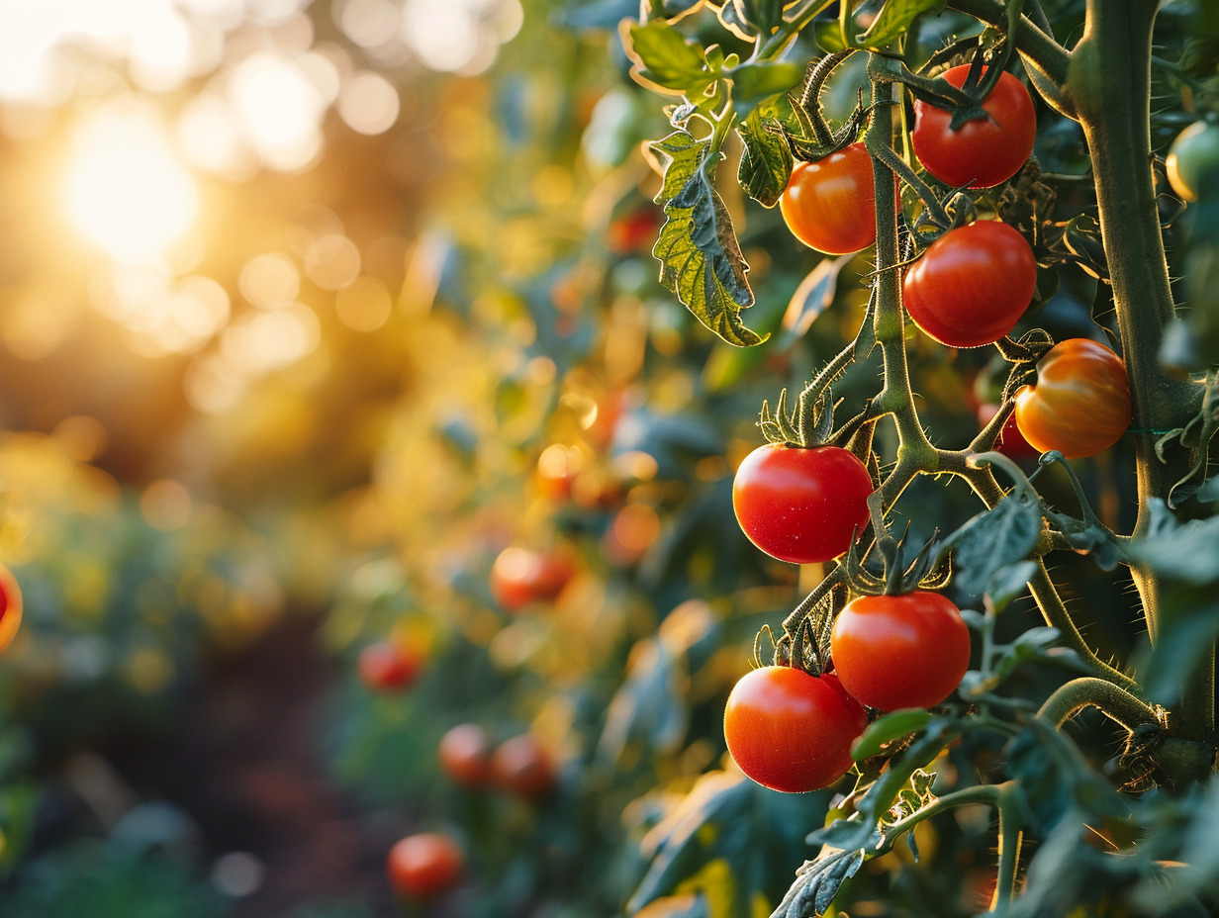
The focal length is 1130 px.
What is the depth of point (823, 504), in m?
0.327
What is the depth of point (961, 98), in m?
0.324
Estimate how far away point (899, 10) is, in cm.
31.2
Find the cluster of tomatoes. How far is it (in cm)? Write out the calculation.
Position in the image: (841, 484)
Endpoints: (797, 791), (1007, 74)
Span in the image = √((1007 − 797)² + (791 − 74)²) = 747 px
Physical span ≈ 21.9 cm
Distance from the camera = focal length × physical span ÷ span in the image = 1130 × 21.9 ÷ 747 = 33.1 cm
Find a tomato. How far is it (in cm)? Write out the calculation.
Position in the image: (792, 728)
Endpoints: (724, 709), (854, 741)
Span in the image = √((854 − 724)² + (741 − 709)²) = 134 px
Physical span ≈ 4.0 cm
Distance from the camera = focal length × physical span ÷ span in the image = 1130 × 4.0 ÷ 134 = 33.7 cm
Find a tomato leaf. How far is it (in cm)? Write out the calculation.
Position in the image: (702, 242)
Endpoints: (672, 136), (730, 342)
Span in the image = √((730 − 672)² + (342 − 136)²) = 214 px
Physical span ≈ 6.4 cm
Distance from the camera = focal length × physical span ÷ span in the image = 1130 × 6.4 ÷ 214 = 33.8 cm
